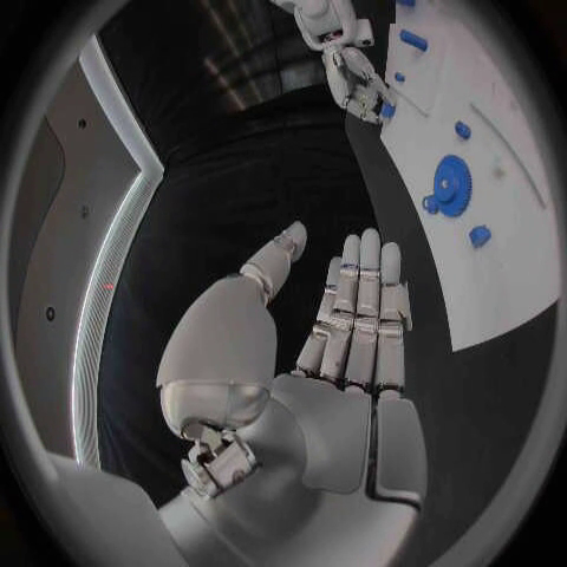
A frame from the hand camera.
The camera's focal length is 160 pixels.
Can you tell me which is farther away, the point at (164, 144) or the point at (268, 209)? the point at (164, 144)
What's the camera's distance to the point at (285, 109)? 102.5 centimetres
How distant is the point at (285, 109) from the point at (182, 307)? 137.9 centimetres
